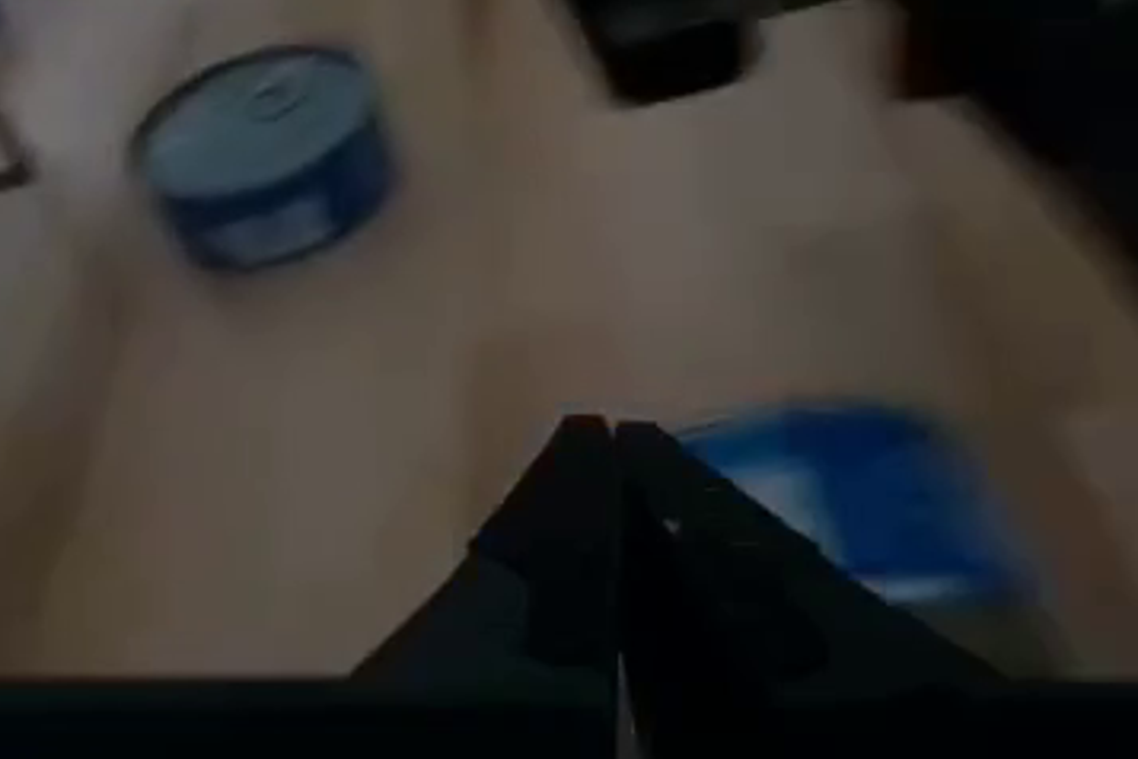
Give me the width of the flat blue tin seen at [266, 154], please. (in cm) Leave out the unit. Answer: 7.8
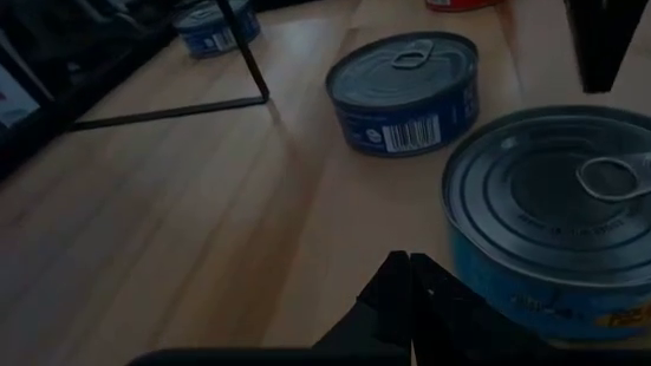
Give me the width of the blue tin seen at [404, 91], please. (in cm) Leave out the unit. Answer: 7.6
